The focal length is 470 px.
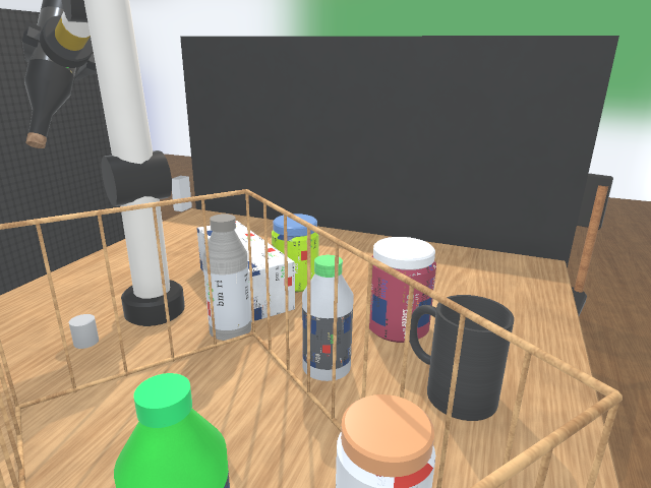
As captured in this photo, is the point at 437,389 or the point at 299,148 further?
the point at 299,148

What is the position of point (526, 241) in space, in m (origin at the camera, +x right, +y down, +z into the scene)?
(0.382, -0.005, 0.890)

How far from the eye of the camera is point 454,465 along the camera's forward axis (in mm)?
416

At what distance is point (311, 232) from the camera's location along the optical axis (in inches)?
27.23

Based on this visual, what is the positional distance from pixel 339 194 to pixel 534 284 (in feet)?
1.394

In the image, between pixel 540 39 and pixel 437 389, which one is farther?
pixel 540 39

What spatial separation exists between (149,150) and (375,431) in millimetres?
441

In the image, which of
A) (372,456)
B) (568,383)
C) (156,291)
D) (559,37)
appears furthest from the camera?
(559,37)

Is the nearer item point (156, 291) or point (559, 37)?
point (156, 291)

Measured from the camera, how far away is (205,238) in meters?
0.524

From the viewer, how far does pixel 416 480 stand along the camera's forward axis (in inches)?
10.72

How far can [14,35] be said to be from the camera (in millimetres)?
1405

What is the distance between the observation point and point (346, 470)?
0.920 ft

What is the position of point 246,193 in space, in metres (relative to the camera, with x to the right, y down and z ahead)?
(-0.090, -0.057, 0.532)

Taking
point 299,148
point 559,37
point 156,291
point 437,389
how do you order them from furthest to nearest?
point 299,148, point 559,37, point 156,291, point 437,389

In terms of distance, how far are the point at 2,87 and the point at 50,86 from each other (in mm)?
734

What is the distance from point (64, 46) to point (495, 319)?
779 millimetres

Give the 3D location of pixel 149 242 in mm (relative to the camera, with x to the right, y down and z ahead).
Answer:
(-224, -2, 596)

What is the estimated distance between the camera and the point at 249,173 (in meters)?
1.055

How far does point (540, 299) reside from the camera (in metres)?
0.708

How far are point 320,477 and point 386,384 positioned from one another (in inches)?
5.61

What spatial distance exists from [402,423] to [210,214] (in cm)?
85.8

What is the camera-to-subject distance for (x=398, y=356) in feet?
1.861
